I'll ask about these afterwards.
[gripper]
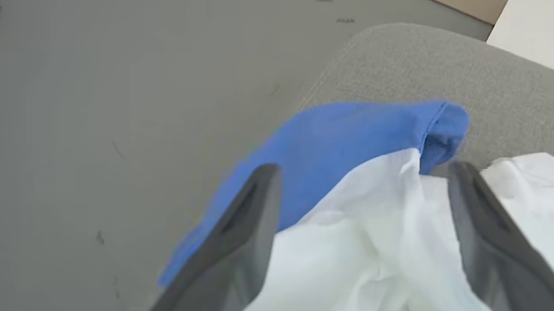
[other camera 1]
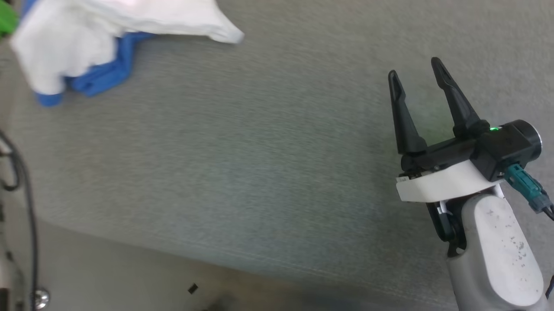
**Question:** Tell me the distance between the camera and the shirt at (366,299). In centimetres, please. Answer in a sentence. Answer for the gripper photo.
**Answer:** The range from the camera to the shirt at (366,299) is 18.2cm.

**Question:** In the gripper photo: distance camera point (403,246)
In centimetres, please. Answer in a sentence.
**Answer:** Looking through the camera, point (403,246) is about 17.1cm away.

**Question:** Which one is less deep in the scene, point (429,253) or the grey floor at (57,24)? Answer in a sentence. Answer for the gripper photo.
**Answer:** Of point (429,253) and the grey floor at (57,24), the camera is closer to point (429,253).

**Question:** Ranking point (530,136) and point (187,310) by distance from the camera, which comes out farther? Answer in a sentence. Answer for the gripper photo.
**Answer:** Measured from the camera, the farther of point (530,136) and point (187,310) is point (530,136).

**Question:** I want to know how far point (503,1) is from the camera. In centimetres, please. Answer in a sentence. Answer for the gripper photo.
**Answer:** The distance between the camera and point (503,1) comes out to 77.4cm.

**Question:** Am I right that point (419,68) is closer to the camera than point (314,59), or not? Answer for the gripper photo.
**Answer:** Yes

